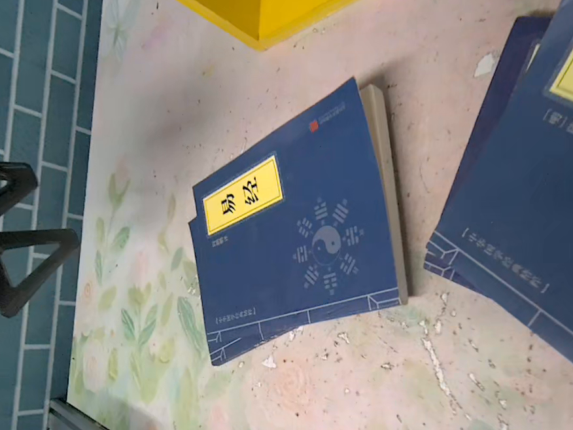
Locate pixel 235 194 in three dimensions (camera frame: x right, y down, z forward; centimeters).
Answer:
(-4.0, -1.2, 36.1)

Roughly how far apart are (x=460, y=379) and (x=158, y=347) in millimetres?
328

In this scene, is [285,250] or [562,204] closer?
[562,204]

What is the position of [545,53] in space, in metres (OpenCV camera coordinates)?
(0.122, -0.069, 0.220)

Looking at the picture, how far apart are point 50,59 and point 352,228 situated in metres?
0.62

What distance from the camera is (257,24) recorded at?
40.4cm

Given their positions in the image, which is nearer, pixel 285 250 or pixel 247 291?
pixel 285 250

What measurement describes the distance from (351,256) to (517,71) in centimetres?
12.5

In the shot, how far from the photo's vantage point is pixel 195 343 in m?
0.41

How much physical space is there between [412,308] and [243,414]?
6.91 inches

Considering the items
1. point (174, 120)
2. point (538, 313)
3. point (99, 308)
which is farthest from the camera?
point (99, 308)

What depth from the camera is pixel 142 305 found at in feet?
1.62

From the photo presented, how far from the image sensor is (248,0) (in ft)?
1.31

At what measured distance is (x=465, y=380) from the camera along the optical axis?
9.04 inches

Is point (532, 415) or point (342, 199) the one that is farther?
point (342, 199)

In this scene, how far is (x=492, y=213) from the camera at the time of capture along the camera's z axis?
22.3cm

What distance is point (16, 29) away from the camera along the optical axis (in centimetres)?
68.0

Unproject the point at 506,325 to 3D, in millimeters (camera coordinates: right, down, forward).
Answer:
(116, 55, 223)

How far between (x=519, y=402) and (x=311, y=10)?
0.29m

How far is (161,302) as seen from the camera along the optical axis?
467 millimetres

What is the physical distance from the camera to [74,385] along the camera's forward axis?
23.58 inches

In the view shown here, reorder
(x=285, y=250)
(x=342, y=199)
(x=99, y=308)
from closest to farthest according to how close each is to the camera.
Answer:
1. (x=342, y=199)
2. (x=285, y=250)
3. (x=99, y=308)

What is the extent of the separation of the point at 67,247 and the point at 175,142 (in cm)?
18.1
